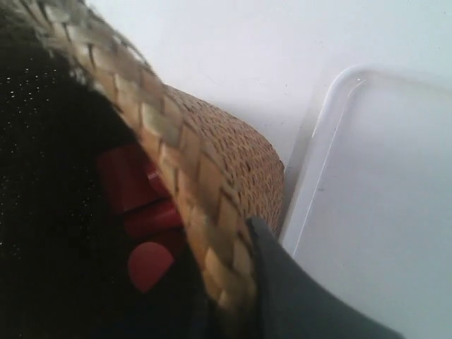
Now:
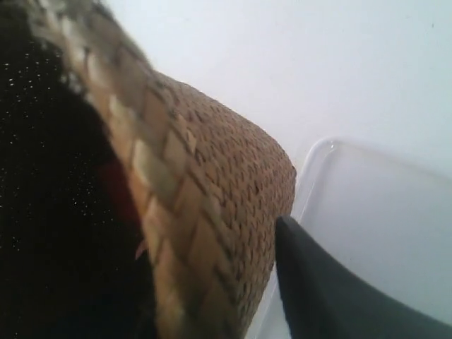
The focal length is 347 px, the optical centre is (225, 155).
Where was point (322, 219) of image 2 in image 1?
[347, 174]
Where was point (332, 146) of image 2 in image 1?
[358, 79]
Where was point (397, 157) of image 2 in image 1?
[447, 84]
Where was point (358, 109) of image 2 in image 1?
[391, 23]
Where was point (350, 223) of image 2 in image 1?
[384, 175]
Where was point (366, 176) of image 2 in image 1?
[404, 113]
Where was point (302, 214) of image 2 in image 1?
[322, 169]
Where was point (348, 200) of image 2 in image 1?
[381, 147]
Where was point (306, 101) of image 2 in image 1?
[320, 21]
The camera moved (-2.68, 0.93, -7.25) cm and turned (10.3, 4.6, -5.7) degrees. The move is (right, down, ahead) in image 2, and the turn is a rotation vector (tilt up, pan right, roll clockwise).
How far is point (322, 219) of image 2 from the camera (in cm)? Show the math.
Same point in image 1: (347, 174)
Lens distortion: small
Corrected for the turn = (347, 174) rotated by (-10.3, -4.6, 5.7) degrees = (314, 247)
Shift in y = 247 - 219 = 28 px
Pixels from centre = 247 - 155 = 92 px
Depth = (focal length · move down - pixels from centre · move ahead) / shift = (347 · 0.93 - 92 · (-7.25)) / 28 = (322.71 - (-667)) / 28 = 989.71 / 28 = 35.3 cm
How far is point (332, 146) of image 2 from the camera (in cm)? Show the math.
Same point in image 1: (358, 79)
Lens distortion: small
Corrected for the turn = (358, 79) rotated by (-10.3, -4.6, 5.7) degrees = (328, 155)
Shift in y = 155 - 146 = 9 px, too small to triangulate
Depth by eye ≈ 37.0 cm
